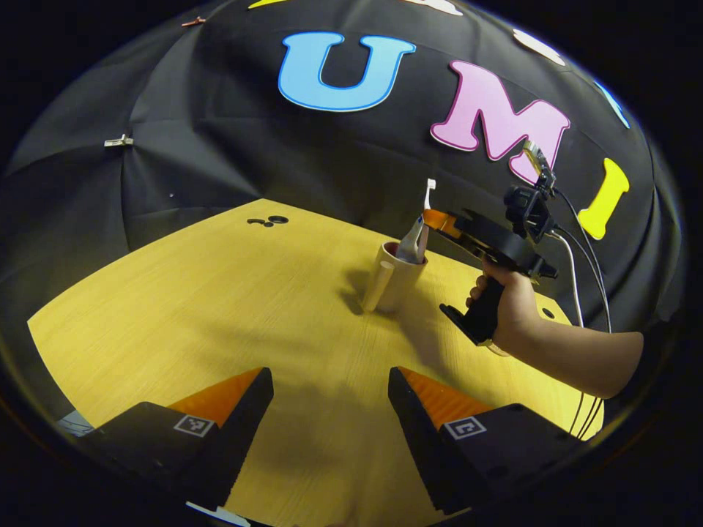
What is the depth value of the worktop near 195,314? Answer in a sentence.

Seen from the camera, the worktop near 195,314 lies at a depth of 24.5 centimetres.

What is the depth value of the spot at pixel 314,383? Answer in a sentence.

Seen from the camera, the spot at pixel 314,383 lies at a depth of 21.7 centimetres.

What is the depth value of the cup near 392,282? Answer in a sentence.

Seen from the camera, the cup near 392,282 lies at a depth of 33.1 centimetres.

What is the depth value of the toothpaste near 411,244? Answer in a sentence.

Seen from the camera, the toothpaste near 411,244 lies at a depth of 33.2 centimetres.

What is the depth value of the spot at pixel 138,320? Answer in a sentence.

Seen from the camera, the spot at pixel 138,320 lies at a depth of 19.5 centimetres.

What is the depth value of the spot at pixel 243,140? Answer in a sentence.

Seen from the camera, the spot at pixel 243,140 lies at a depth of 53.6 centimetres.

